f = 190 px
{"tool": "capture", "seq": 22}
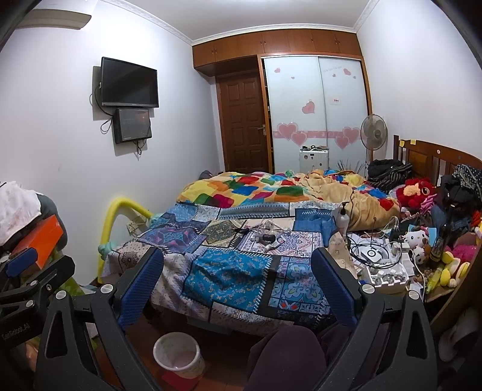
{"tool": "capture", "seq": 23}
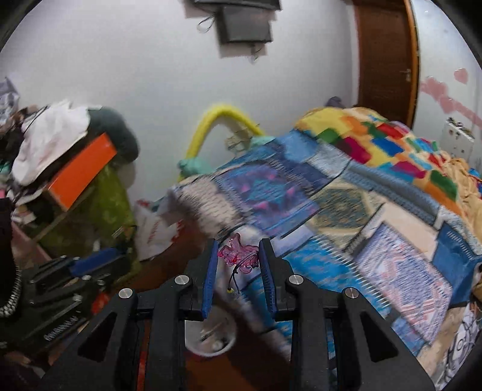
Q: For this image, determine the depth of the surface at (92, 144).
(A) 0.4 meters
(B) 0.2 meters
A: (A)
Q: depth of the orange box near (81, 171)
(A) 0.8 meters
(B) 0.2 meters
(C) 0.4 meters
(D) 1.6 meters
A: (C)
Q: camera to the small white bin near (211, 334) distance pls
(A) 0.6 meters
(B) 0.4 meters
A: (A)
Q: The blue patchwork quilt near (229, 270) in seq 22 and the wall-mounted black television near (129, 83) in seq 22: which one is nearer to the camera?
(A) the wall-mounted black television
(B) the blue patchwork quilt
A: (B)
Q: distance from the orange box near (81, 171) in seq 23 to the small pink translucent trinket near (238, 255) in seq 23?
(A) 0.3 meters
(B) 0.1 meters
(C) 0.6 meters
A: (C)
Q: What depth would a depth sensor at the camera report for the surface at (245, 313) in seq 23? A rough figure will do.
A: 0.4 meters.
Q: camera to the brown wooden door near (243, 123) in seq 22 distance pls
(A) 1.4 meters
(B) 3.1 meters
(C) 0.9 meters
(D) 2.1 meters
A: (B)
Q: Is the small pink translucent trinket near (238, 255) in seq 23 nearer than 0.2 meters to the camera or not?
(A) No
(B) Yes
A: (B)
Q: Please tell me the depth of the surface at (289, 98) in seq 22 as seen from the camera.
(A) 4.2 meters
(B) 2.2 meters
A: (B)
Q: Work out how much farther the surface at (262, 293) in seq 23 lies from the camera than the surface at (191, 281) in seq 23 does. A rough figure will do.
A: 0.3 meters.
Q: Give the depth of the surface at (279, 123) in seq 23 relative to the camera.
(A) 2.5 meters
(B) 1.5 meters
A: (B)
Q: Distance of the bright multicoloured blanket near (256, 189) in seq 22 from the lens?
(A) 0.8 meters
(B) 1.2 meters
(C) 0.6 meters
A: (B)
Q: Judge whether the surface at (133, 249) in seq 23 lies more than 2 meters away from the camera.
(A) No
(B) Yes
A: (A)
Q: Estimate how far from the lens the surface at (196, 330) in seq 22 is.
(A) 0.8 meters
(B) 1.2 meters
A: (A)
